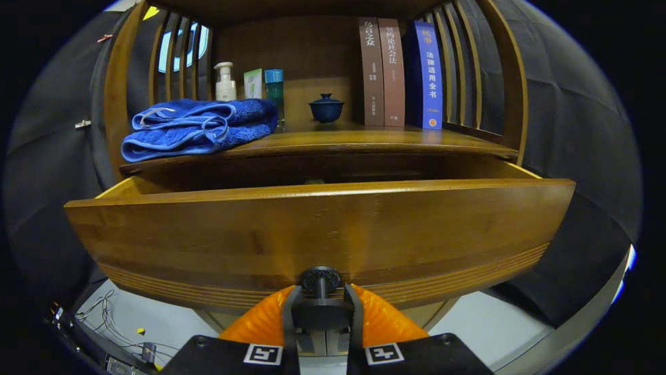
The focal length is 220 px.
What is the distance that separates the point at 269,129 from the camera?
0.305 meters

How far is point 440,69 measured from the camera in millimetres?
315

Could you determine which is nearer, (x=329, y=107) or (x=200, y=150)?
(x=200, y=150)

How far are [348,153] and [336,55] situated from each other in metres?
0.423

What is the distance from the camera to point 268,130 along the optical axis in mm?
296

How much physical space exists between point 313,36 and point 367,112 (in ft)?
1.013

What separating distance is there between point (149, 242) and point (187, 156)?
4.49 inches

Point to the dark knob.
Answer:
(321, 280)

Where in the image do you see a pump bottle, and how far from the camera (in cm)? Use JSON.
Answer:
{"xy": [225, 82], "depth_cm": 37.1}

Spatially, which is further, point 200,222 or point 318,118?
point 318,118

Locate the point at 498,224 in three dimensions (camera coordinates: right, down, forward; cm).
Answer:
(12.9, 3.0, 13.4)

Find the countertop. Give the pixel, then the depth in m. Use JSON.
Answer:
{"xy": [361, 142], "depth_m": 0.212}

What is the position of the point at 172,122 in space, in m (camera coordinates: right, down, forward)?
(-0.180, -0.089, 0.192)

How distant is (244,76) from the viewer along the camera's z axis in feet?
1.301

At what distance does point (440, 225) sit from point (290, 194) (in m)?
0.096

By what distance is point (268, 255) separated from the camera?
126mm

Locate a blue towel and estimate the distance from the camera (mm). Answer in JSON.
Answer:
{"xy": [195, 126], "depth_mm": 193}

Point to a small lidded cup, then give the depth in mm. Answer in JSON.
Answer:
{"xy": [326, 108], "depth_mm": 401}

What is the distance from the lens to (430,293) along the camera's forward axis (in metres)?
0.137

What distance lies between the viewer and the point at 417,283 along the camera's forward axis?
144 mm

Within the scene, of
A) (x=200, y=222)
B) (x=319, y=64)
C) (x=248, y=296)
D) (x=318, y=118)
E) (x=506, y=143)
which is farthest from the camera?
(x=319, y=64)

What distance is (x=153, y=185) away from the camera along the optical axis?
233mm
